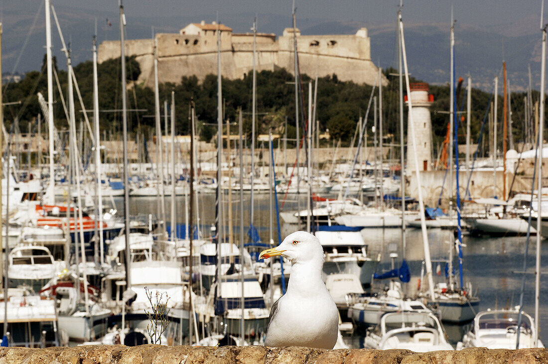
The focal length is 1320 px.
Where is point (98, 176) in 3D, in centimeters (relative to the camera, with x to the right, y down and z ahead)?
(-457, -14, 3441)

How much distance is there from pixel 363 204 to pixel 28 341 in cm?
5306

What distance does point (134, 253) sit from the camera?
35.3 metres

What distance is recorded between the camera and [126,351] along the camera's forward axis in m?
6.82

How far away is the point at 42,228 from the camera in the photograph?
4331cm

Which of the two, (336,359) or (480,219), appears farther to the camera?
(480,219)

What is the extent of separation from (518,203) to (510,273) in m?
20.9

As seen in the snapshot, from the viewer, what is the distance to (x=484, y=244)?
195ft

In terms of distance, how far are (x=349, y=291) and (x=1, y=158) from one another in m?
13.3

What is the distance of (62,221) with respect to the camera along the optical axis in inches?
1772

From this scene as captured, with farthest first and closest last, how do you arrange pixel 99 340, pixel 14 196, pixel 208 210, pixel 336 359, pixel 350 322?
1. pixel 208 210
2. pixel 14 196
3. pixel 350 322
4. pixel 99 340
5. pixel 336 359

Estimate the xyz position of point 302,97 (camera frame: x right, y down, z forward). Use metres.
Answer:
(0.70, -2.06, 32.44)

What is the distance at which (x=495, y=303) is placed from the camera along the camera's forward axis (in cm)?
3691

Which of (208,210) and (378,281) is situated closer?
(378,281)

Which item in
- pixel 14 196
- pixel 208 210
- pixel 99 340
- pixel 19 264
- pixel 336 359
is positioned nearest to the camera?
pixel 336 359

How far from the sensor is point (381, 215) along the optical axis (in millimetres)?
66625

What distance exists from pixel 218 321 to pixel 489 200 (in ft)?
142

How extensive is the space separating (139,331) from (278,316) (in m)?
14.5

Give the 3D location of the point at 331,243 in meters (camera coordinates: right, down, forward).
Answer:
(1.65, 1.77, 38.00)

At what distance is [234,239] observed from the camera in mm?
43281

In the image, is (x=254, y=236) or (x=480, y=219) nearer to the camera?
(x=254, y=236)

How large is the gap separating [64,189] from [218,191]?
155 feet

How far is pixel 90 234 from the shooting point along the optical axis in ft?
151
